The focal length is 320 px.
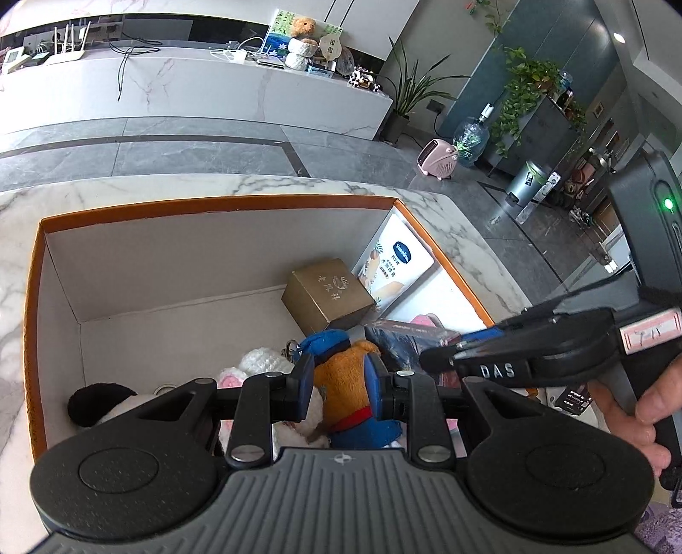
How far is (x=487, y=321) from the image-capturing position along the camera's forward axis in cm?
23.0

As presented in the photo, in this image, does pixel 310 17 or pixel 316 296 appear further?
pixel 310 17

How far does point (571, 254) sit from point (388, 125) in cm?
210.8

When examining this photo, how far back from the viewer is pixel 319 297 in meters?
0.269

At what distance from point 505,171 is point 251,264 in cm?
305.6

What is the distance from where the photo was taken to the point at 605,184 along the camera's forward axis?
12.065ft

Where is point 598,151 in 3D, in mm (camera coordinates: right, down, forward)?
(3924, -2034, 3339)

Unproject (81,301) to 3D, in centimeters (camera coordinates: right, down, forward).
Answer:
(-20.1, 1.3, 18.5)

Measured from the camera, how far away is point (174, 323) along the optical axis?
0.791 feet

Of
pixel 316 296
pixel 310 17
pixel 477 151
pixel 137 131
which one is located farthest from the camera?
pixel 477 151

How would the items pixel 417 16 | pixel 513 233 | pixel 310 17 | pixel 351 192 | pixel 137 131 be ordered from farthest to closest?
pixel 513 233 → pixel 417 16 → pixel 310 17 → pixel 137 131 → pixel 351 192

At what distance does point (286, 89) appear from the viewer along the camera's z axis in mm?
1342

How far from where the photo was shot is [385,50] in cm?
154.0

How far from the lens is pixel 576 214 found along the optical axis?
375.5 centimetres

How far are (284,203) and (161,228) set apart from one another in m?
0.091

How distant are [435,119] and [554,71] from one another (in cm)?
120.2

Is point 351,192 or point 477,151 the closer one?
point 351,192

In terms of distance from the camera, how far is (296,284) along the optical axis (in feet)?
0.908

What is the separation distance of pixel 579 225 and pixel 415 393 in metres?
5.069

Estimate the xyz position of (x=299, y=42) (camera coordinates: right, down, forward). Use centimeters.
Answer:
(-20.6, -120.0, 123.2)

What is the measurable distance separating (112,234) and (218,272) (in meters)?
0.100

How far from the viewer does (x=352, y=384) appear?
20.9 cm

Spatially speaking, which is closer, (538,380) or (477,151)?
(538,380)
